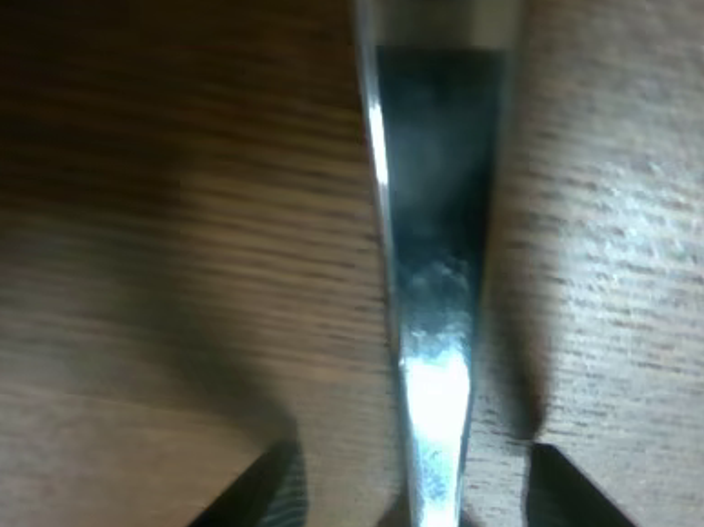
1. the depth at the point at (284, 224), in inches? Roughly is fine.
3
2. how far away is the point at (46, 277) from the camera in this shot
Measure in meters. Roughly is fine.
0.08
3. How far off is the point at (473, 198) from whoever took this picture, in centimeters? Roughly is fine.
7
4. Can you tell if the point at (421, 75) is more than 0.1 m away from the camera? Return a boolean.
false
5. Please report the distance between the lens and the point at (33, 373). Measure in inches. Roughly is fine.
4
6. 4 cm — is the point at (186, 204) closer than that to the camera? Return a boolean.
false
